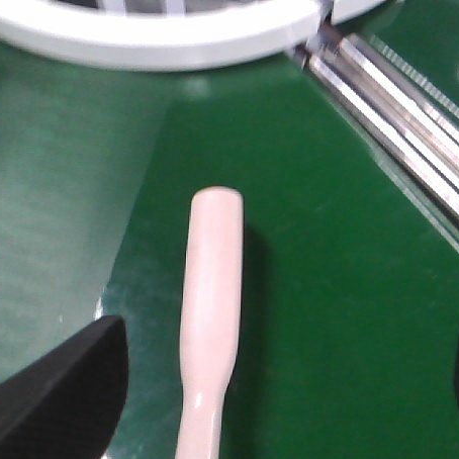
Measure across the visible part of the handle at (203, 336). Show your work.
Physical size ~ 3.6 cm
Endpoints: (181, 335), (238, 338)
Size in the image = sqrt((238 - 181)**2 + (338 - 335)**2) = 57 px
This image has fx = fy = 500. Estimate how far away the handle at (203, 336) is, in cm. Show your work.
Depth = focal length * physical size / size in the image = 500 * 3.6 / 57 = 31.6 cm
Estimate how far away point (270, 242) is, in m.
0.421
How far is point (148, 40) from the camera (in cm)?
47.9
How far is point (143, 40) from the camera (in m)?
0.478
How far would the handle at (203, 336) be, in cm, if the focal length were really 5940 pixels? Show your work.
Depth = focal length * physical size / size in the image = 5940 * 3.6 / 57 = 375.2 cm
